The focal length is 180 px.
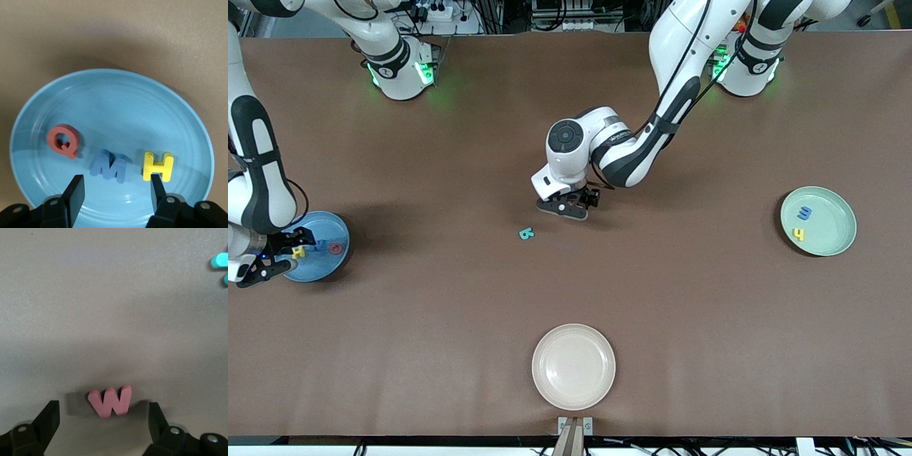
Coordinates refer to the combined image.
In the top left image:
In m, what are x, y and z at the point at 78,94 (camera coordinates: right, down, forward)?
(-0.033, -0.019, 0.175)

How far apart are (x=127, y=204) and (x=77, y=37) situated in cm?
18.5

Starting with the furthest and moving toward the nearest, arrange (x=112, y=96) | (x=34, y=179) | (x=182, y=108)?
(x=34, y=179) > (x=112, y=96) > (x=182, y=108)

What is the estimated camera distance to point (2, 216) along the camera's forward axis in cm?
10.4

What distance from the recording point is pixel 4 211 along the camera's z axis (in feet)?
0.36

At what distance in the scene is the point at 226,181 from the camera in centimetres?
18.9

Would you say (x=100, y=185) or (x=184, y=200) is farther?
(x=100, y=185)

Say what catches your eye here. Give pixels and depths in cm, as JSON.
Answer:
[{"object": "blue plate", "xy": [118, 100], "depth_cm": 17.3}]

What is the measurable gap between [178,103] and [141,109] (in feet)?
0.12

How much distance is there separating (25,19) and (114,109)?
11.3 centimetres

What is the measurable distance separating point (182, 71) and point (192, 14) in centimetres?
4.6

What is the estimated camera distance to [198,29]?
0.15 meters

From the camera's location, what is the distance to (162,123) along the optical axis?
0.571 feet

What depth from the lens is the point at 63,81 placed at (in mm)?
157

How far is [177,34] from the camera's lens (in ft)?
0.50

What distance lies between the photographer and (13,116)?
0.664ft

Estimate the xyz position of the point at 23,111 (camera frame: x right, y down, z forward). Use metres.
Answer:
(-0.080, -0.002, 0.169)

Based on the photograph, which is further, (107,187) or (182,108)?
(107,187)
